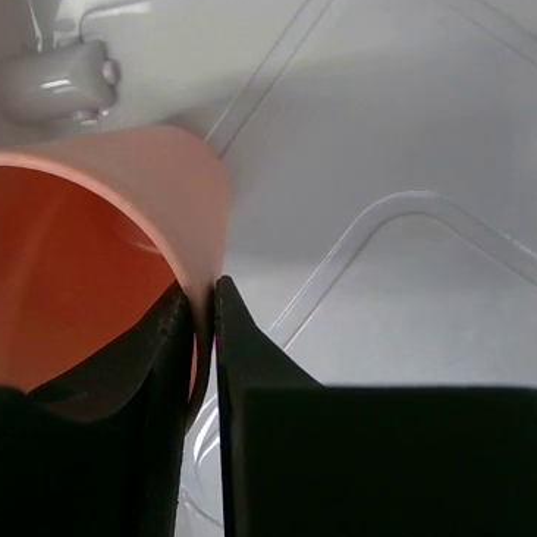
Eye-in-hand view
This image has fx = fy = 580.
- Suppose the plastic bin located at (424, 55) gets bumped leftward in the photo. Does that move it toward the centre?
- yes
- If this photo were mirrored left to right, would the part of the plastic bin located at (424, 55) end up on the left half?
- yes
